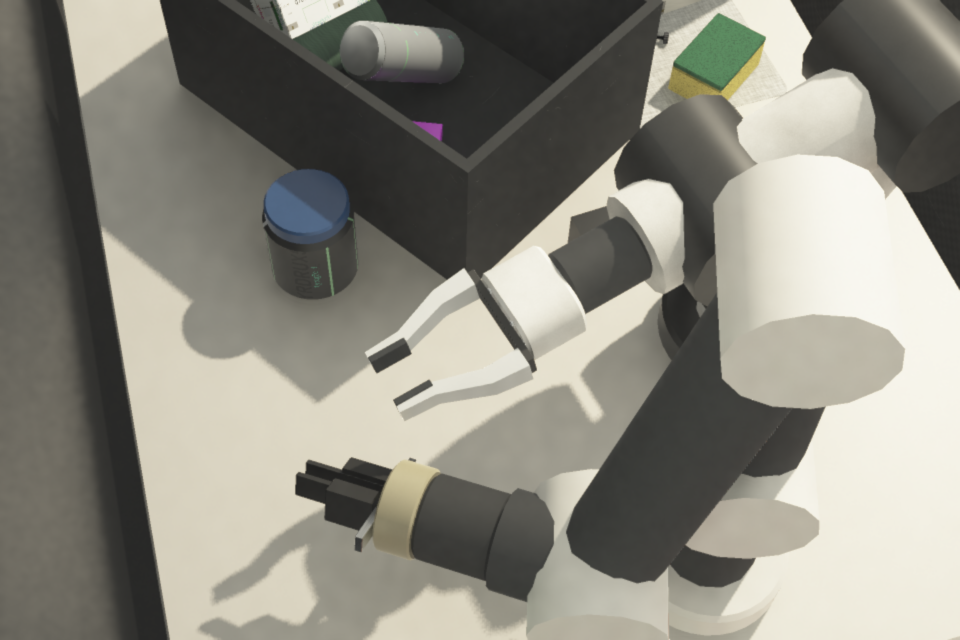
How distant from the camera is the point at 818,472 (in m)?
1.103

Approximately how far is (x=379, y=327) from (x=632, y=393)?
0.229 metres

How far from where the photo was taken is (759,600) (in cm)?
100.4

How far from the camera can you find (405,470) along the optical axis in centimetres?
93.8

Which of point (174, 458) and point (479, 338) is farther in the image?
point (479, 338)

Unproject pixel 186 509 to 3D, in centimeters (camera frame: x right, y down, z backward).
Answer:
(-23.8, 15.3, -107.3)

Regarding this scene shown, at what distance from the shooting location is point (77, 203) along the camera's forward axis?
4.356 feet

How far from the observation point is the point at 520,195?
116.2cm

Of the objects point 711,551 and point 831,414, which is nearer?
point 711,551

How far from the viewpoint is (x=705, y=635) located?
1024 mm

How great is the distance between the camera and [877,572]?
1.056 metres

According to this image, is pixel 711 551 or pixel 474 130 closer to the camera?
pixel 711 551

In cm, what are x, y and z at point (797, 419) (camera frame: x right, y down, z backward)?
(18.9, 5.9, -78.9)

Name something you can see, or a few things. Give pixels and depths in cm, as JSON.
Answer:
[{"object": "sponge", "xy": [717, 59], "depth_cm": 130.3}]

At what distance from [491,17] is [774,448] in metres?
0.662

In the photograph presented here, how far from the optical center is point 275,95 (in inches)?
47.03

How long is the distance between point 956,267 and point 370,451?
36.48 inches

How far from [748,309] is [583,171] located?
577 mm
